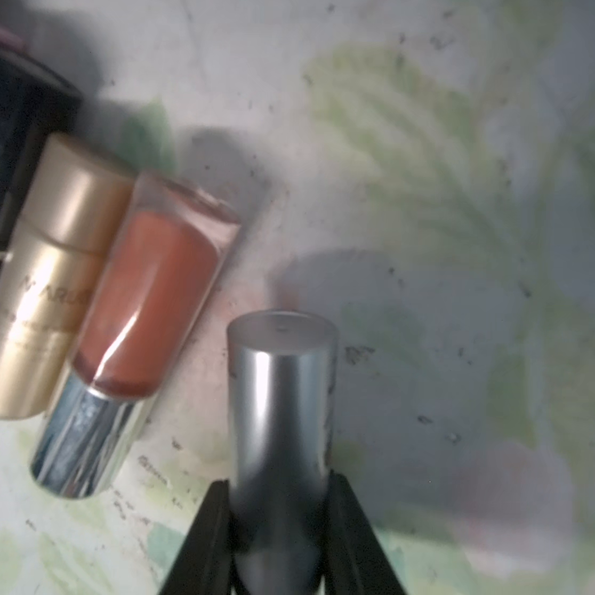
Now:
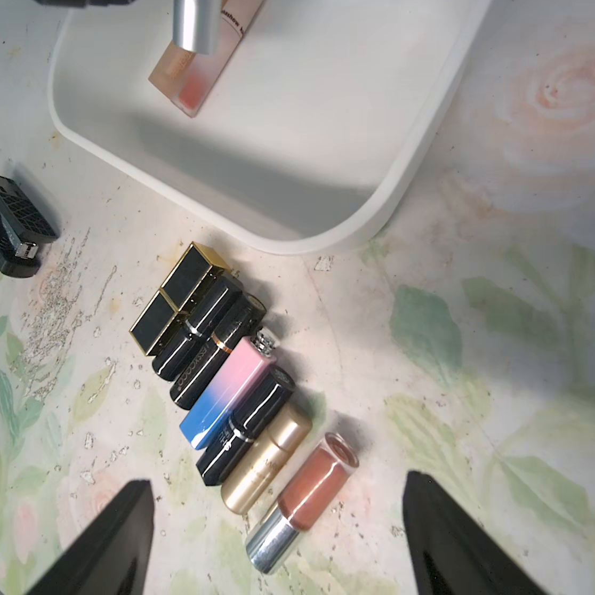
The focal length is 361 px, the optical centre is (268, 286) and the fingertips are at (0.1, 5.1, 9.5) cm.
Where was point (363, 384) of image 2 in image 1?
[251, 47]
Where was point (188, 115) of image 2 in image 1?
out of view
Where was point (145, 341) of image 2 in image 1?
out of view
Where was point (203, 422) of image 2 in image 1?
out of view
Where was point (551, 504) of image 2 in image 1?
out of view
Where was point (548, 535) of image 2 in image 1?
out of view
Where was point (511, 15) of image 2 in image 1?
out of view
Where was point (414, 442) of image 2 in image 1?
[382, 159]
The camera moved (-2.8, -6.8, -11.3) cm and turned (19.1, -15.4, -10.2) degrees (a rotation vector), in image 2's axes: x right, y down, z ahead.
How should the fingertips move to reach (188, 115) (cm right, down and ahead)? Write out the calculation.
Match in image 1: out of view, so can't triangulate
Estimated depth ~ 26.3 cm
Right of the camera ~ -5.9 cm
Down from the camera ~ -11.7 cm
Offset = (right, down, depth) - fingertips = (-5.9, -11.7, 26.3) - (0.1, 5.1, 9.5) = (-6.0, -16.8, 16.8) cm
Between the fingers? no
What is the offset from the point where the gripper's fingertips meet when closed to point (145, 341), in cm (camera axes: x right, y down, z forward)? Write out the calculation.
Match in image 1: out of view, so can't triangulate
Estimated depth ~ 23.6 cm
Right of the camera ~ -8.1 cm
Down from the camera ~ 3.4 cm
Offset = (right, down, depth) - fingertips = (-8.1, 3.4, 23.6) - (0.1, 5.1, 9.5) = (-8.2, -1.7, 14.1) cm
Between the fingers? no
